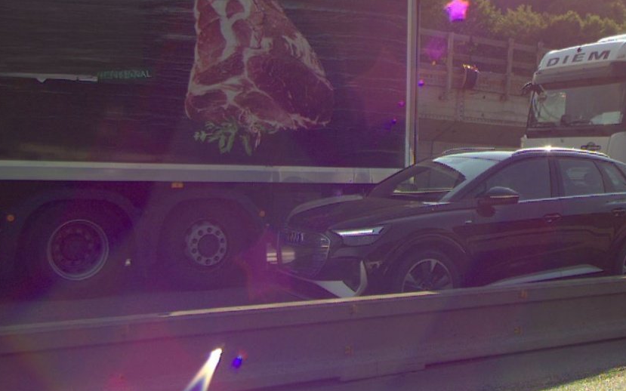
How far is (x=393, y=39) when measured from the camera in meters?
9.18

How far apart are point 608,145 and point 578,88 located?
2.48 m

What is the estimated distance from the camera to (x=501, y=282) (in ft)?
18.6

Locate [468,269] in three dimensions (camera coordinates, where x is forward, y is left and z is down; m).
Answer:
(6.71, -1.42, 0.64)

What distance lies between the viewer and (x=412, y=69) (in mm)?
9250

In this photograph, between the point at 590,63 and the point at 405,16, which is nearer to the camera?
the point at 405,16

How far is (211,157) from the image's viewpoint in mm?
8211

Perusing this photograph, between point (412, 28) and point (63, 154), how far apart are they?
436 cm

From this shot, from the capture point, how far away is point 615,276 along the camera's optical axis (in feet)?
20.3

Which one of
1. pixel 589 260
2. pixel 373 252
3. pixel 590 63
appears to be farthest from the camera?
pixel 590 63

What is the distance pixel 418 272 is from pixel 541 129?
7.45 m

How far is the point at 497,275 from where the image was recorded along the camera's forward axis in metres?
5.79

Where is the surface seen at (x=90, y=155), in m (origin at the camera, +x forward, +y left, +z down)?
(7.65, 2.22, -0.39)

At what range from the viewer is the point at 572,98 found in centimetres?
1364

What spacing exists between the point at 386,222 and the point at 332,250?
1.96 feet

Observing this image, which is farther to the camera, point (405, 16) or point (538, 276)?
point (405, 16)

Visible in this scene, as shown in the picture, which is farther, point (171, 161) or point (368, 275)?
point (171, 161)

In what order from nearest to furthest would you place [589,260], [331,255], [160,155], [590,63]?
1. [331,255]
2. [589,260]
3. [160,155]
4. [590,63]

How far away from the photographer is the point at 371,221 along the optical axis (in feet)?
21.3

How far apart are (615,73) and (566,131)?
7.26ft

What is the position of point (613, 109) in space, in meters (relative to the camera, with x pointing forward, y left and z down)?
(11.69, -4.88, -1.33)

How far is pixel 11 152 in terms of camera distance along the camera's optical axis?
7.33 metres

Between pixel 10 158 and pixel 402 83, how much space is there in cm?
434
